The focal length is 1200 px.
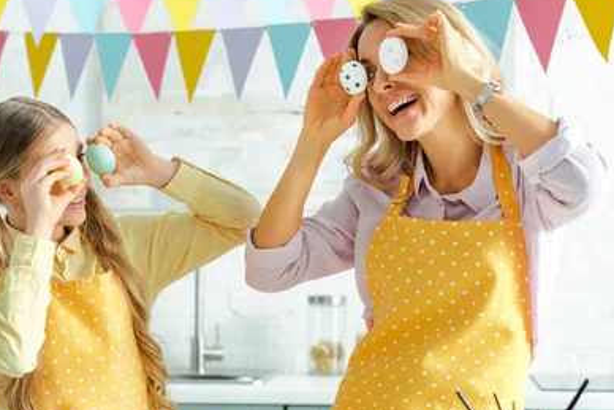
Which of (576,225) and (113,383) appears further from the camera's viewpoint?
(576,225)

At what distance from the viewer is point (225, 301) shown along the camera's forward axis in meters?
3.45

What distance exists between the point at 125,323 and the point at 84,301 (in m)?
0.09

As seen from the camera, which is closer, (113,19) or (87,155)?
(87,155)

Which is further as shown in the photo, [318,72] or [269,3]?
[269,3]

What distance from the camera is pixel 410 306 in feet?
6.35

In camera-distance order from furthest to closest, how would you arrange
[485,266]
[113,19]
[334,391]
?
[113,19], [334,391], [485,266]

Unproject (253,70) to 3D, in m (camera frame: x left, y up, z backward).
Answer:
(0.15, 0.38, -3.43)

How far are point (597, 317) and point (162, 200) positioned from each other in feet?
4.16

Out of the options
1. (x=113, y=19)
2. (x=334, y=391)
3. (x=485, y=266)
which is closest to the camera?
(x=485, y=266)

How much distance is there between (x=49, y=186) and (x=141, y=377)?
376mm

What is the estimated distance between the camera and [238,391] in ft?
9.58

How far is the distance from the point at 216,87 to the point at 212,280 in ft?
1.82

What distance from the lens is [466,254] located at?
1.93 metres

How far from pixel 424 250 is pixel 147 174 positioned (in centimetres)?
54

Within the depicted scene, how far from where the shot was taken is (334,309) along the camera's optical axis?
132 inches

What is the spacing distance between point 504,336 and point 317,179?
1.57 m

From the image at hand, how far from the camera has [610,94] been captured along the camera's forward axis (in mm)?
3375

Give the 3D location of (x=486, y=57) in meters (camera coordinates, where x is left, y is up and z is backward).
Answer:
(-0.30, 0.25, -2.03)

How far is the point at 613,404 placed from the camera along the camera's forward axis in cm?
287

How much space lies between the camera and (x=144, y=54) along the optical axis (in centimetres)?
304

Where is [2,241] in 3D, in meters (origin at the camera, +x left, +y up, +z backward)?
(0.51, -0.06, -2.00)

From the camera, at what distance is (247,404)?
2940 mm
